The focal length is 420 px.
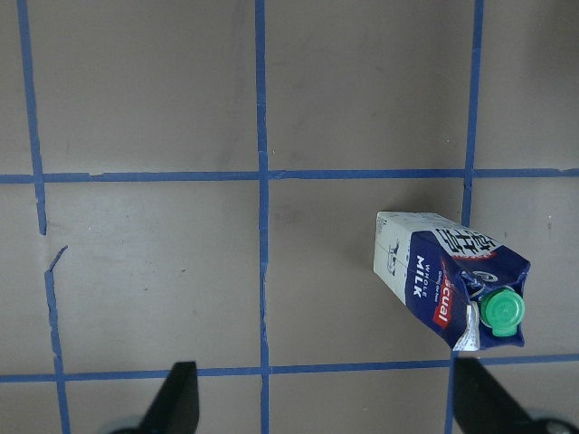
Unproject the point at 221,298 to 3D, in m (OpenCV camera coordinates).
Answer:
(-0.088, 0.101, 0.497)

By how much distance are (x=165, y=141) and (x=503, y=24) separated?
39.7 cm

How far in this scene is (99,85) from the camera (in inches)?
17.55

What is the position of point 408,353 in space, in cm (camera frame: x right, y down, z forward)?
(14.3, 17.5, 52.6)

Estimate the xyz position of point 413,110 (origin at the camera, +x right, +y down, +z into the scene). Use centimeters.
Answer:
(13.4, -11.7, 47.3)

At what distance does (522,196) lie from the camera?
0.500 metres

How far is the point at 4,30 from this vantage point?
0.430 meters

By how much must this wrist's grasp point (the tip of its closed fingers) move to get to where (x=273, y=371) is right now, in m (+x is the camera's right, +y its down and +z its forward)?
(-0.037, 0.135, 0.358)

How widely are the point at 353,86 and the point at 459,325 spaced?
277mm

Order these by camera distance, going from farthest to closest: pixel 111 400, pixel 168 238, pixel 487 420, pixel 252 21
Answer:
1. pixel 111 400
2. pixel 168 238
3. pixel 252 21
4. pixel 487 420

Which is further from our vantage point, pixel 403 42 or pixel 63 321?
pixel 63 321

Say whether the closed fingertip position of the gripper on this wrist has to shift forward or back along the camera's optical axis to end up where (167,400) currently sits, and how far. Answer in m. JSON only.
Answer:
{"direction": "back", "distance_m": 0.041}

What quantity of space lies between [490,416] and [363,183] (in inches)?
14.92

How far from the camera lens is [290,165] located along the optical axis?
474mm

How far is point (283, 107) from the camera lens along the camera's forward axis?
462 mm

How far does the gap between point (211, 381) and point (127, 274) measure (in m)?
0.167

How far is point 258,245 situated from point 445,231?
210mm

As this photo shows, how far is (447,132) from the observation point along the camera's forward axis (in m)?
0.480

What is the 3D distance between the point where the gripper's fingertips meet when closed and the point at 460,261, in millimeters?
211

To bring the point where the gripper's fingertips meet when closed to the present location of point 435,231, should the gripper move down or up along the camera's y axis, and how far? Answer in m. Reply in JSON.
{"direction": "up", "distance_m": 0.044}

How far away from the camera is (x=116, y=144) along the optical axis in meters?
0.458

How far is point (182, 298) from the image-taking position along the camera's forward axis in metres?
0.494

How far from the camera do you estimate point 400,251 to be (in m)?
0.409

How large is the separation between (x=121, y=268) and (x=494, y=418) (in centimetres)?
44.8

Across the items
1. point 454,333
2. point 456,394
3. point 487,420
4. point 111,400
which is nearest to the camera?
point 487,420

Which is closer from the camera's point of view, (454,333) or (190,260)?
(454,333)
